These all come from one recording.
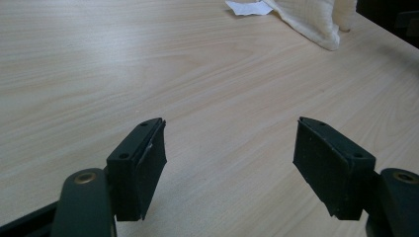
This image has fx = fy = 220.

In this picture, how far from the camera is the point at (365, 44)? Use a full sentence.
The estimated depth of the point at (365, 44) from the camera is 38.9 cm.
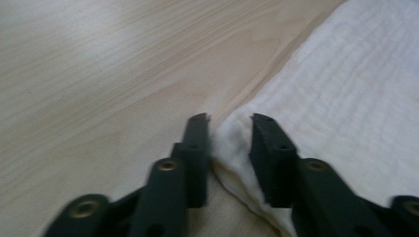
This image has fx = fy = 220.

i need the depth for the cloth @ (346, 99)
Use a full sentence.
The cloth @ (346, 99) has a depth from the camera of 12.9 cm.
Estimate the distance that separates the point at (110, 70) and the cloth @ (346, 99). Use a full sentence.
The Euclidean distance from the point at (110, 70) to the cloth @ (346, 99) measures 14.5 cm.
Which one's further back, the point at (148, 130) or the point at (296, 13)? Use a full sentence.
Of the pair the point at (148, 130) and the point at (296, 13), the one farther out is the point at (296, 13).
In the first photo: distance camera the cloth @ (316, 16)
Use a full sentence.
The depth at the cloth @ (316, 16) is 34.1 cm.
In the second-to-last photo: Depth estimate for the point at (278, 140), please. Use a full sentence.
The camera is separated from the point at (278, 140) by 18.6 cm.
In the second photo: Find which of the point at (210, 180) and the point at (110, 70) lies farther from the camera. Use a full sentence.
Looking at the point at (210, 180) and the point at (110, 70), the one further back is the point at (110, 70).
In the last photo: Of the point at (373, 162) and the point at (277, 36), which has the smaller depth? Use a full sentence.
Comparing how far the point at (373, 162) and the point at (277, 36) are from the camera, the nearer is the point at (373, 162).
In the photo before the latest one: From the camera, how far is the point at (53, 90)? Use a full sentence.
The estimated depth of the point at (53, 90) from the camera is 15.8 cm.
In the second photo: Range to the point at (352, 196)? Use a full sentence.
The distance between the lens and the point at (352, 196) is 5.6 cm.
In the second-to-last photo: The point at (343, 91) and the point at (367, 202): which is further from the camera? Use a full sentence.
Comparing the point at (343, 91) with the point at (367, 202), the object at greater depth is the point at (343, 91).
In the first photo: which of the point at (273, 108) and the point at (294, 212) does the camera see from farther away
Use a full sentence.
Ranking the point at (273, 108) and the point at (294, 212) by depth, the farther comes out as the point at (273, 108).
